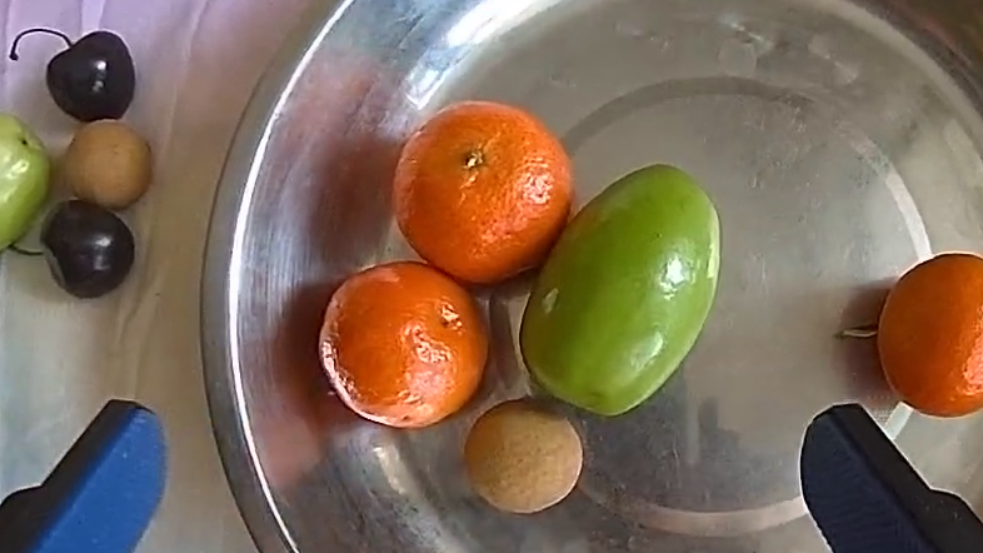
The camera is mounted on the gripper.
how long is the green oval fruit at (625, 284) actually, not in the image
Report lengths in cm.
5.5 centimeters
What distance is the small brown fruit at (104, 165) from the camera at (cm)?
19.9 centimeters
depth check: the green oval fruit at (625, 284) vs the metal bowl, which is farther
the metal bowl
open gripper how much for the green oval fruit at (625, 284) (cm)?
3.6 centimeters
